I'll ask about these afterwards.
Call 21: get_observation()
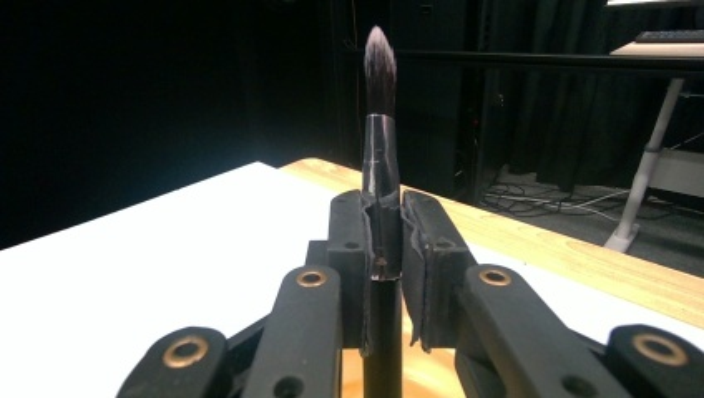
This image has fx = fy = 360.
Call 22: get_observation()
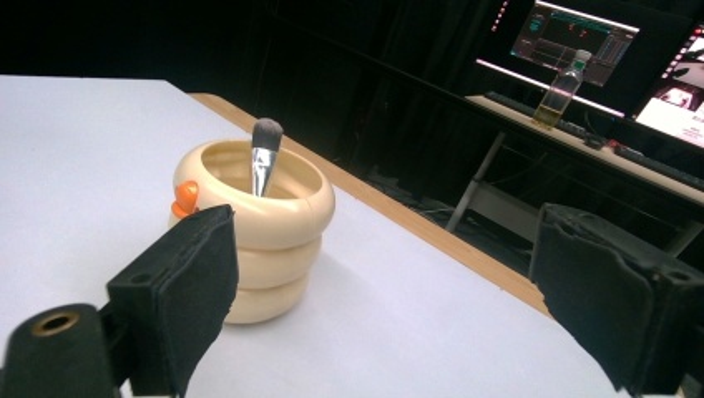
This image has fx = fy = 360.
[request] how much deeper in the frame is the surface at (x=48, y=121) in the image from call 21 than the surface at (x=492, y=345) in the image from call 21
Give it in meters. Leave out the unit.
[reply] 0.772
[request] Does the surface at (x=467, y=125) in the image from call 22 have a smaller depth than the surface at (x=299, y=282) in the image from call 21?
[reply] No.
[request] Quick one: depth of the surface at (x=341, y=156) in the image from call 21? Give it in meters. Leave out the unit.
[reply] 1.425
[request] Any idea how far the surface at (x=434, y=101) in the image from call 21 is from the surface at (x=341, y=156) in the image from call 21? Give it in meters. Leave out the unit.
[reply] 0.442
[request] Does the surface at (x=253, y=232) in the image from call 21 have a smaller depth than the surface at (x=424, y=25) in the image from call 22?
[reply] Yes.
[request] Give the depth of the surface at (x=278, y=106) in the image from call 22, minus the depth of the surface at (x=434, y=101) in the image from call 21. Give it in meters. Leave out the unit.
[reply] 0.221
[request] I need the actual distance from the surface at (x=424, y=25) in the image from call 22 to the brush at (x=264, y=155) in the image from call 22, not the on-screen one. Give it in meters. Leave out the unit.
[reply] 1.779
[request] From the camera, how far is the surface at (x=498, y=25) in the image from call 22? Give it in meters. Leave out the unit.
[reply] 1.439
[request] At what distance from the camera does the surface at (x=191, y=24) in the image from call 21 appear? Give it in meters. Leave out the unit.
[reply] 1.016
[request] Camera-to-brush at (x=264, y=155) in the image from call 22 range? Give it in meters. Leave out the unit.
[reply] 0.261
